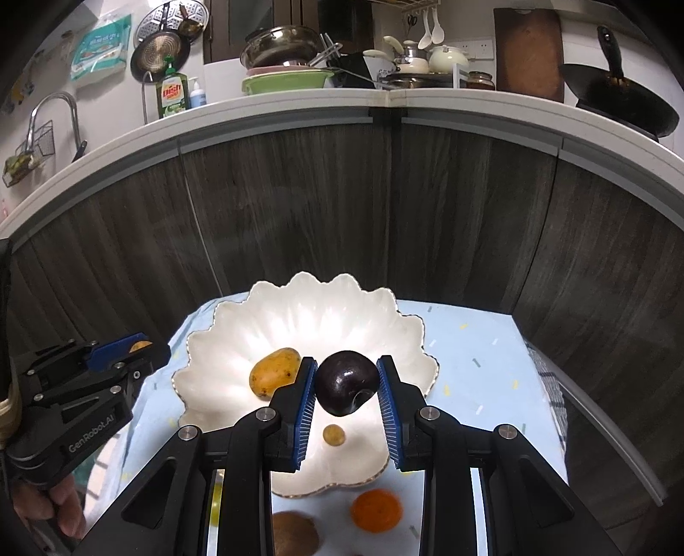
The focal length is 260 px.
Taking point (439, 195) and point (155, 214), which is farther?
point (439, 195)

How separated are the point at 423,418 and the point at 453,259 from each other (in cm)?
47.6

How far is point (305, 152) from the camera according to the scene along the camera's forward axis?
454mm

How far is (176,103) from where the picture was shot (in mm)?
528

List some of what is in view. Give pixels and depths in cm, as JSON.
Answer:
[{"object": "dark purple plum", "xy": [346, 382], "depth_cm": 9.9}, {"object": "pale blue cloth", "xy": [478, 355], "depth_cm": 32.2}]

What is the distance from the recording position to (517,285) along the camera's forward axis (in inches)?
14.72

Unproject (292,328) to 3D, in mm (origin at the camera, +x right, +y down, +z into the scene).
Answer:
(-73, 45, 360)

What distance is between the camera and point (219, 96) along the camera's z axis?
2.080 feet

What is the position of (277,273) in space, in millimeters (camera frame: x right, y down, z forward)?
(-151, -49, 577)

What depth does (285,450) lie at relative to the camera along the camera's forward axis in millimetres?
62

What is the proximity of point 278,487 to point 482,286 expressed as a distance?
451mm

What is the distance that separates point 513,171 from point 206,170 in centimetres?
50.3

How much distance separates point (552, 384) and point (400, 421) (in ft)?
1.121

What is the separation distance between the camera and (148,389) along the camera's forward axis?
27.7 centimetres

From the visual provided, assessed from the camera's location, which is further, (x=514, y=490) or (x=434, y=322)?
(x=434, y=322)

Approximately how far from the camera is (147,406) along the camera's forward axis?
0.260 metres

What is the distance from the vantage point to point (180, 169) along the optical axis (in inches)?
13.96

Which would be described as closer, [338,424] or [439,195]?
[338,424]
